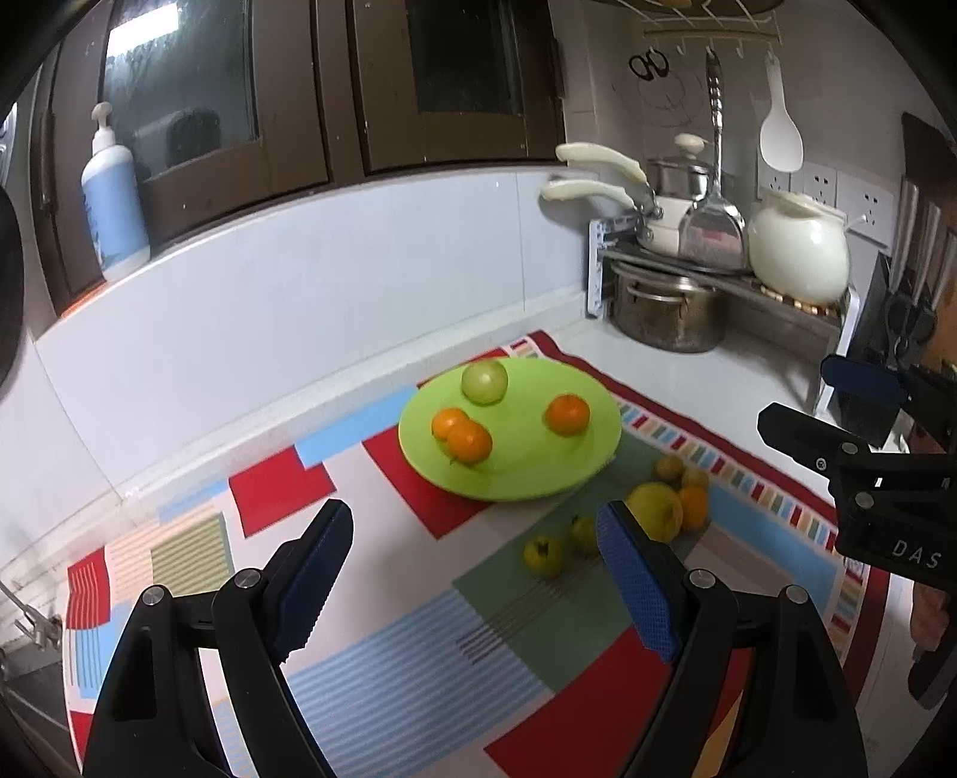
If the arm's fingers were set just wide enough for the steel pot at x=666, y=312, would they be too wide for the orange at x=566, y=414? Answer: yes
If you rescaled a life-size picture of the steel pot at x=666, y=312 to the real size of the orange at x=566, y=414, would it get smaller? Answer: yes
